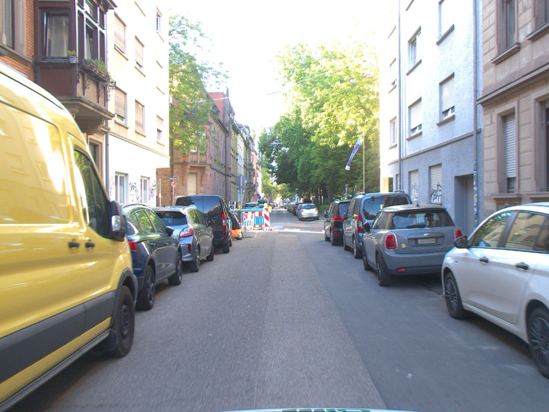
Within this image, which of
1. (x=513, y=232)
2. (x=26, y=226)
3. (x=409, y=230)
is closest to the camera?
(x=26, y=226)

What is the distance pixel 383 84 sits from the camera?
3040 centimetres

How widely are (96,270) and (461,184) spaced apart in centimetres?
1513

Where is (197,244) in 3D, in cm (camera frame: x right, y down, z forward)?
(-174, 82, 1260)

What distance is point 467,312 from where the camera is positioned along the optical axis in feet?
23.9

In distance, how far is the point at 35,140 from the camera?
3916 mm

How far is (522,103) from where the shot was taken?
1294 centimetres

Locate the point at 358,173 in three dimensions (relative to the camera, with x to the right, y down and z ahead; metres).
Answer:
(9.09, -3.29, 59.39)

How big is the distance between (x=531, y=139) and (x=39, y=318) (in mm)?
11665

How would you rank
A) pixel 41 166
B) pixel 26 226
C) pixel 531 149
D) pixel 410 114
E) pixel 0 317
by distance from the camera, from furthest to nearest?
pixel 410 114
pixel 531 149
pixel 41 166
pixel 26 226
pixel 0 317

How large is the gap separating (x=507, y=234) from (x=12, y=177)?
4894mm

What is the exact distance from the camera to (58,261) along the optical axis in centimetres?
410

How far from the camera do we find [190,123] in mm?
43521

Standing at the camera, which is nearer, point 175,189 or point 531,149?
point 531,149

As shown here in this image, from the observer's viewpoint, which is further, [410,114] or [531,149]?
[410,114]

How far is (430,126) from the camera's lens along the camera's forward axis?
20.9 meters

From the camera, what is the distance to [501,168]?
14198 millimetres

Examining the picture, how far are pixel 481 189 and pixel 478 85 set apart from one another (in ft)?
9.38

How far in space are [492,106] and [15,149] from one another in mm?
13696

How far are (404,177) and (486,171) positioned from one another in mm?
10320

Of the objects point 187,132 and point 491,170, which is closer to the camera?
point 491,170

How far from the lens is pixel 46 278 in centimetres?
385

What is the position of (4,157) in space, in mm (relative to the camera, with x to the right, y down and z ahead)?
(-1606, -275, 3366)
